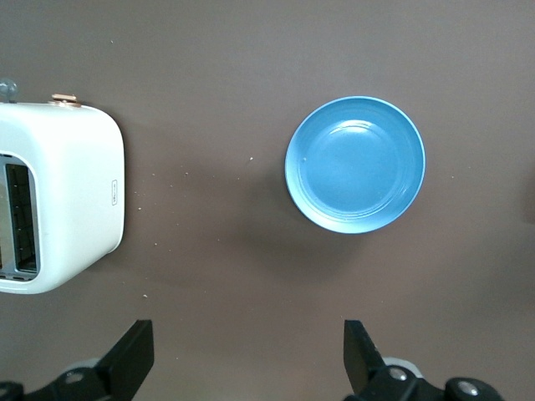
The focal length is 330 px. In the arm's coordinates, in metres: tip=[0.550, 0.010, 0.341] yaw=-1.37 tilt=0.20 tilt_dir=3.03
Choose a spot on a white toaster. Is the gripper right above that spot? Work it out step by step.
White toaster: at (62, 150)
Going straight down, the gripper lands at: (277, 181)
Offset right in the picture ≈ -0.234 m
Offset up in the picture ≈ 0.067 m
Picture right, in the arm's axes = (cos(yaw), sin(yaw)) = (cos(-1.37), sin(-1.37)) = (0.199, -0.980)
Picture up, in the arm's axes = (-sin(yaw), cos(yaw)) = (0.980, 0.199)
Move = offset right × picture right + offset up × picture up = -0.234 × (0.199, -0.980) + 0.067 × (0.980, 0.199) = (0.019, 0.243) m
New position = tip + move = (0.550, 0.010) + (0.019, 0.243) = (0.569, 0.253) m
Length of the move = √(0.019² + 0.243²) = 0.244 m
Lined up (within 0.02 m)? 0.244 ≥ 0.02, so no
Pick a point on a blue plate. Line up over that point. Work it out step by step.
Blue plate: at (355, 156)
Going straight down, the gripper lands at: (277, 181)
Offset right in the picture ≈ 0.116 m
Offset up in the picture ≈ 0.037 m
Picture right, in the arm's axes = (cos(yaw), sin(yaw)) = (cos(-1.37), sin(-1.37)) = (0.199, -0.980)
Picture up, in the arm's axes = (-sin(yaw), cos(yaw)) = (0.980, 0.199)
Move = offset right × picture right + offset up × picture up = 0.116 × (0.199, -0.980) + 0.037 × (0.980, 0.199) = (0.059, -0.106) m
New position = tip + move = (0.550, 0.010) + (0.059, -0.106) = (0.609, -0.096) m
Length of the move = √(0.059² + (-0.106)²) = 0.121 m
Already lined up (within 0.02 m)? 0.121 ≥ 0.02, so no
